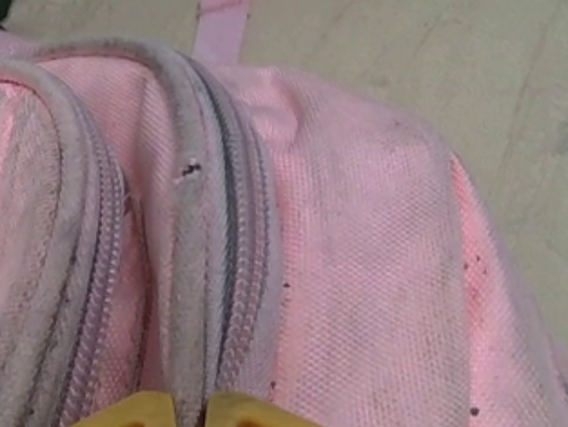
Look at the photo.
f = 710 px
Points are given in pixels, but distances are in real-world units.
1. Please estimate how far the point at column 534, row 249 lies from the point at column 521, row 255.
0.2 inches
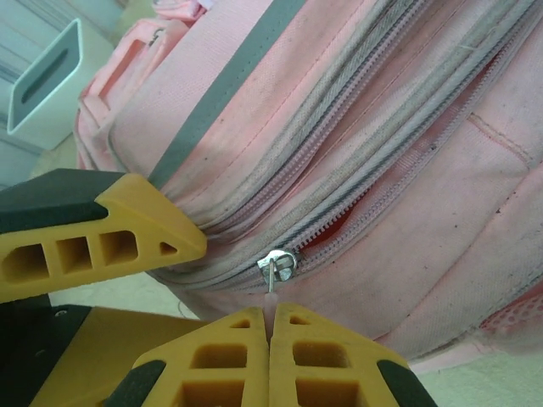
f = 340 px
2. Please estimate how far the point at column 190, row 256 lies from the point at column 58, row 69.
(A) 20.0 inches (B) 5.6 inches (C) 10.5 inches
A
